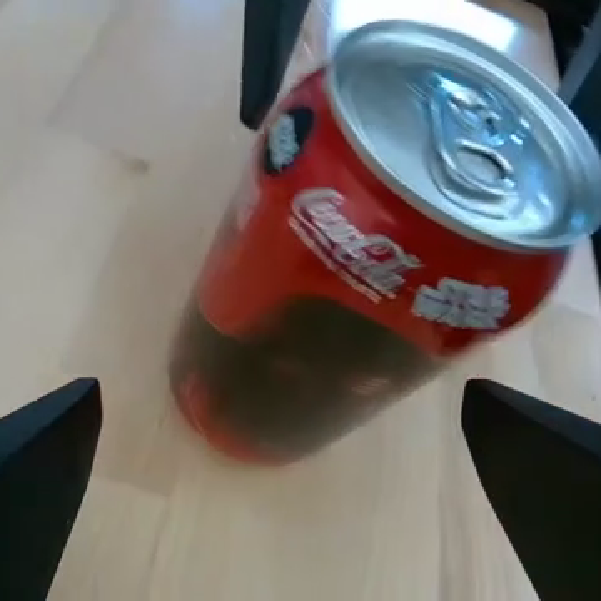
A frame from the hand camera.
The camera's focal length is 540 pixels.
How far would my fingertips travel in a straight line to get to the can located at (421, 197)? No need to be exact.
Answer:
0.05 m.
